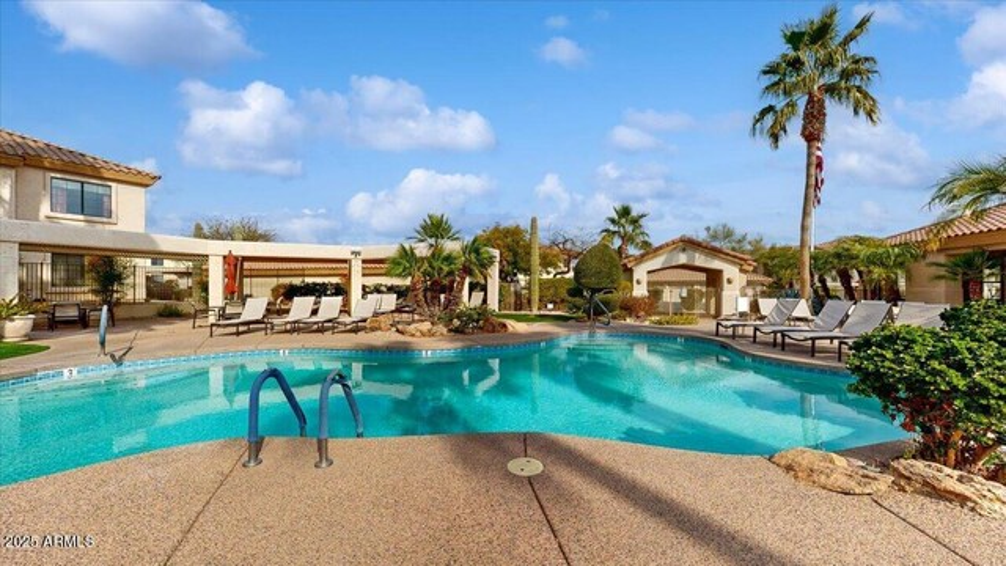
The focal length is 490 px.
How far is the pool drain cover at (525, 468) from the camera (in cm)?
428.9
